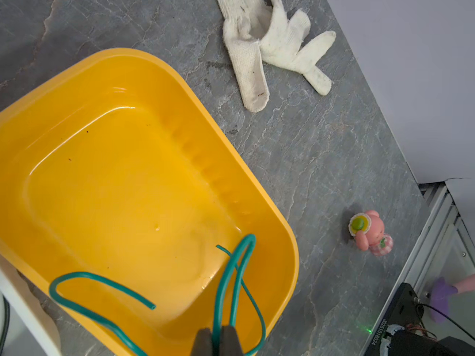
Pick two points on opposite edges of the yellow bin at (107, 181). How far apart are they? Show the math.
Physical size ≈ 16.5 cm
Opposite edges: (42, 290), (235, 149)
Size in the image = sqrt((235 - 42)^2 + (290 - 149)^2) = 239 px
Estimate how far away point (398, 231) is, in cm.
41.8
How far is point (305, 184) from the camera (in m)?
0.332
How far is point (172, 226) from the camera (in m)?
0.250
